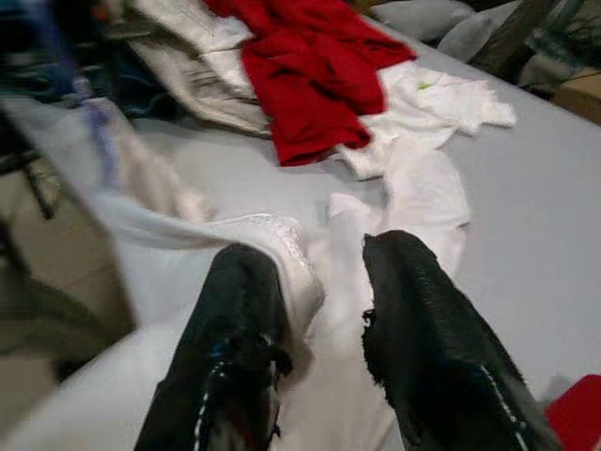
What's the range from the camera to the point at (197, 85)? Roughly 47.1 cm
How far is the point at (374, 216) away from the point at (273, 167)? Roughly 12.7 cm
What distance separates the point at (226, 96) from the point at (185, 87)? Roughly 5.0 cm
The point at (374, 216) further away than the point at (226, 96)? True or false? False
